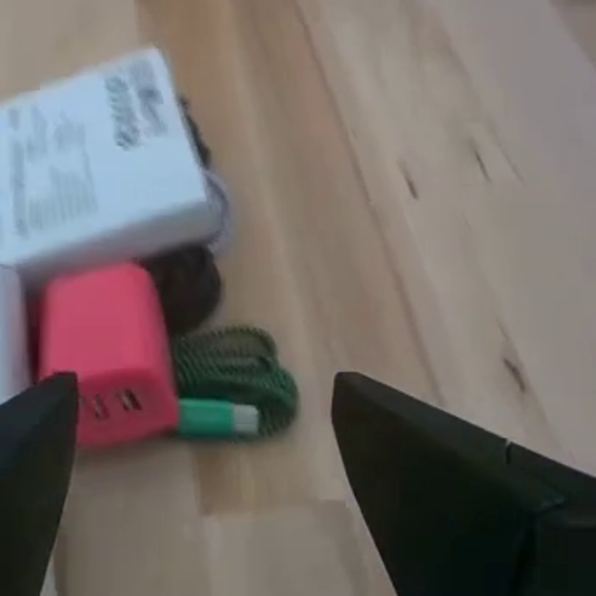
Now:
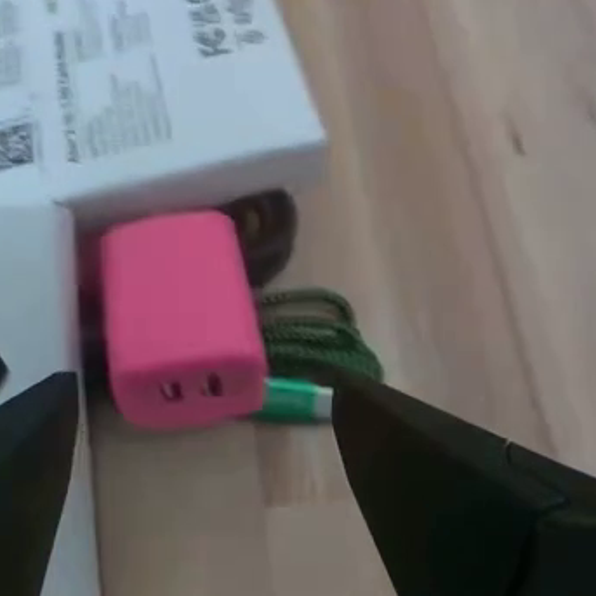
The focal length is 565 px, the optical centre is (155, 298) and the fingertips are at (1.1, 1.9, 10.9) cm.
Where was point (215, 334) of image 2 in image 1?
[129, 360]
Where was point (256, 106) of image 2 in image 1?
[158, 181]
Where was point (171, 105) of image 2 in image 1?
[95, 186]
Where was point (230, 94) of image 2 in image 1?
[139, 174]
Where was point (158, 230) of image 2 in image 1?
[87, 282]
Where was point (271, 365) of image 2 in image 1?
[195, 387]
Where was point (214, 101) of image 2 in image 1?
[127, 180]
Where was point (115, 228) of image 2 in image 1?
[54, 284]
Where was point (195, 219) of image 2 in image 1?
[115, 272]
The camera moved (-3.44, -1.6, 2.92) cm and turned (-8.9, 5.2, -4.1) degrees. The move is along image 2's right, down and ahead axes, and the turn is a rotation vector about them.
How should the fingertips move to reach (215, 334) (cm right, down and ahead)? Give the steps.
Same point in image 1: (129, 360)
Lens distortion: small
Without the rotation = (129, 360) rotated by (8.9, -5.2, 4.1) degrees = (76, 268)
Disparity in x = 76 − 215 = -139 px
Pixels from centre = 76 − 155 = -79 px
Depth = (focal length × move right − pixels from centre × move ahead) / disparity = (565 × (-3.44) − (-79) × 2.92) / (-139) = (-1943.6 − (-230.68)) / (-139) = -1712.92 / (-139) = 12.3 cm
Right of the camera = (x − centre x) × depth / focal length = (215 − 155) × 12.3 / 565 = 1.3 cm
Down from the camera = (y − centre y) × depth / focal length = (334 − 298) × 12.3 / 565 = 0.8 cm
From the fingertips = (right, down, depth) − fingertips = (1.3, 0.8, 12.3) − (1.1, 1.9, 10.9) = (0.2, -1.1, 1.4) cm
Would closing now pinch that exact spot? no
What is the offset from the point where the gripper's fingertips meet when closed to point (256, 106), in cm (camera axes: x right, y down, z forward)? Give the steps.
Same point in image 1: (158, 181)
Lens distortion: small
Without the rotation = (158, 181) rotated by (8.9, -5.2, 4.1) degrees = (118, 84)
Disparity in x = 118 − 256 = -138 px
Pixels from centre = 118 − 155 = -37 px
Depth = (focal length × move right − pixels from centre × move ahead) / disparity = (565 × (-3.44) − (-37) × 2.92) / (-138) = (-1943.6 − (-108.04)) / (-138) = -1835.56 / (-138) = 13.3 cm
Right of the camera = (x − centre x) × depth / focal length = (256 − 155) × 13.3 / 565 = 2.4 cm
Down from the camera = (y − centre y) × depth / focal length = (106 − 298) × 13.3 / 565 = -4.5 cm
From the fingertips = (right, down, depth) − fingertips = (2.4, -4.5, 13.3) − (1.1, 1.9, 10.9) = (1.3, -6.4, 2.4) cm
Would closing now pinch that exact spot? no
